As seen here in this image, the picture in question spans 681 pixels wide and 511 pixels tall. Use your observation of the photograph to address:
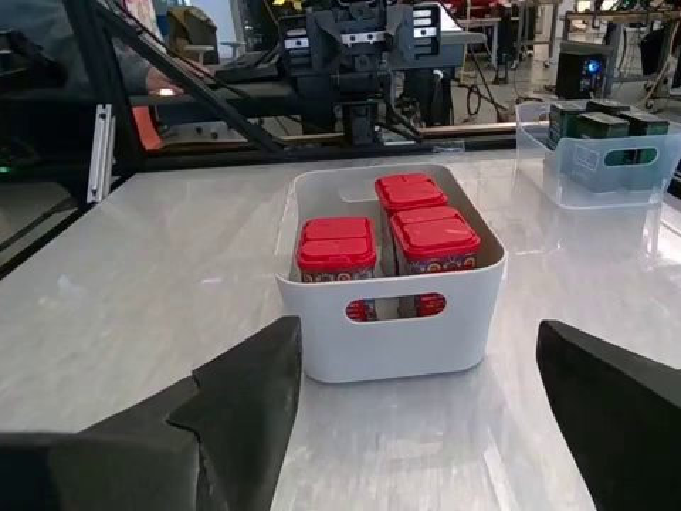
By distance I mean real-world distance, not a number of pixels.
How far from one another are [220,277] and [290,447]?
201 mm

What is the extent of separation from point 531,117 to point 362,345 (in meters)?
0.480

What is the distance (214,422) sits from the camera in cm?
6.4

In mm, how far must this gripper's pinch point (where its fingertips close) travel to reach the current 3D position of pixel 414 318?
167

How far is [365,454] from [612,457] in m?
0.186

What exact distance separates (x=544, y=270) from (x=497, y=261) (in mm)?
145

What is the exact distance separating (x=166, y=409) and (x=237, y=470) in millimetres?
15

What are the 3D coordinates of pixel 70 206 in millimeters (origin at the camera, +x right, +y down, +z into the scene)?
(-338, -61, 608)

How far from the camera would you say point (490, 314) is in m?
0.272

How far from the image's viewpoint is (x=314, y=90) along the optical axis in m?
0.699

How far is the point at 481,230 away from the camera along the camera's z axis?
283 millimetres

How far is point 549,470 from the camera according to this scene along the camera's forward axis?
0.223 meters

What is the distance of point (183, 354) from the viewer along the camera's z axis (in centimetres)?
33.1

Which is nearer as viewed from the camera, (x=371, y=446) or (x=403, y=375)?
(x=371, y=446)

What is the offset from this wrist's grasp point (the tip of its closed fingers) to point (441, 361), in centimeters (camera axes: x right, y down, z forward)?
(4.6, 4.8, 18.3)

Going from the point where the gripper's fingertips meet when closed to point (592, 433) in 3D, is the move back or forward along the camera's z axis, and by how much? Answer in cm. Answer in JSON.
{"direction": "back", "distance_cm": 2.7}

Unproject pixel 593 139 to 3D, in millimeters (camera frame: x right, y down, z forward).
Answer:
(268, -122, 467)

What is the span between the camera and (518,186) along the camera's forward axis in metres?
0.549

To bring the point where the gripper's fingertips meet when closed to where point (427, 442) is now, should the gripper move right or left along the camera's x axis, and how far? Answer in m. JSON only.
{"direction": "right", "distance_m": 0.028}

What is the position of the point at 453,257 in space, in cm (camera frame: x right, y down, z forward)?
(6.7, 0.1, 27.0)

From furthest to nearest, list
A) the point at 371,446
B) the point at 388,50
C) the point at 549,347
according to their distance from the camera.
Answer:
the point at 388,50 → the point at 371,446 → the point at 549,347

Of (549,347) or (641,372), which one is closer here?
(641,372)

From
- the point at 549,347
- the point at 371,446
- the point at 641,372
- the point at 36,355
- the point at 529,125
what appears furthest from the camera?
the point at 529,125

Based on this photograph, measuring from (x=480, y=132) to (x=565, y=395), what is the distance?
0.696 metres

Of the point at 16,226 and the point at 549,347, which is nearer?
the point at 549,347

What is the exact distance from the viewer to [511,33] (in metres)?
3.064

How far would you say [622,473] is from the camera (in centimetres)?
7.2
